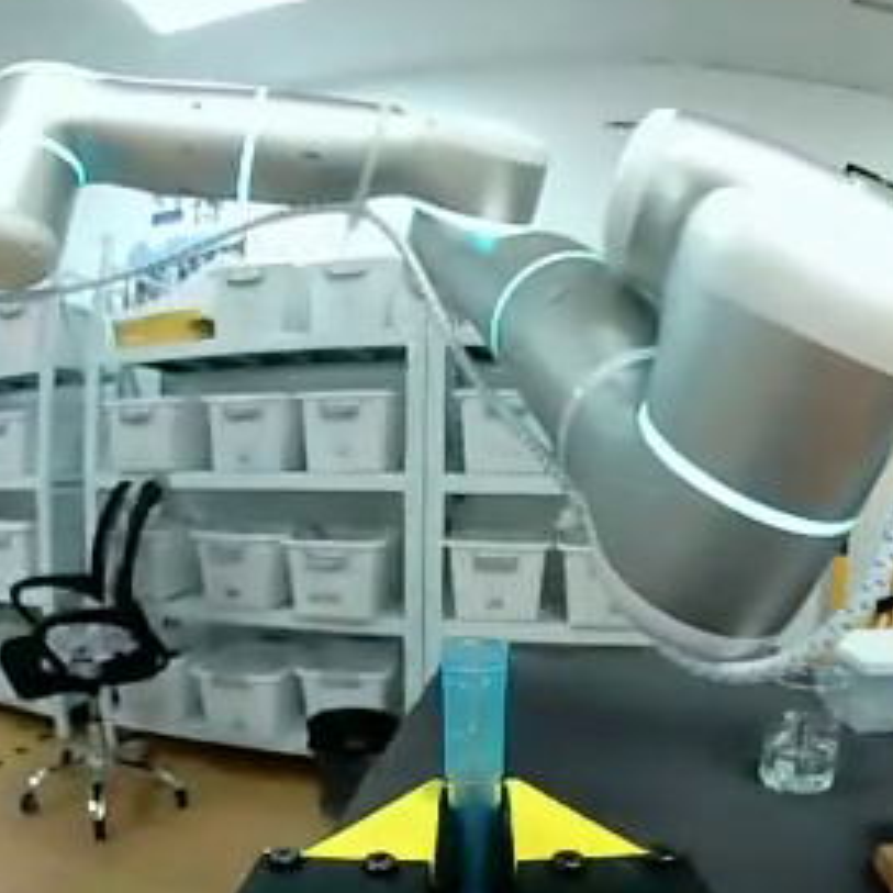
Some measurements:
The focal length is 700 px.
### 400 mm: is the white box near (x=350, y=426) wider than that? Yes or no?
No.

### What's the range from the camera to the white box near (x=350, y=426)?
The depth is 197.2 cm.

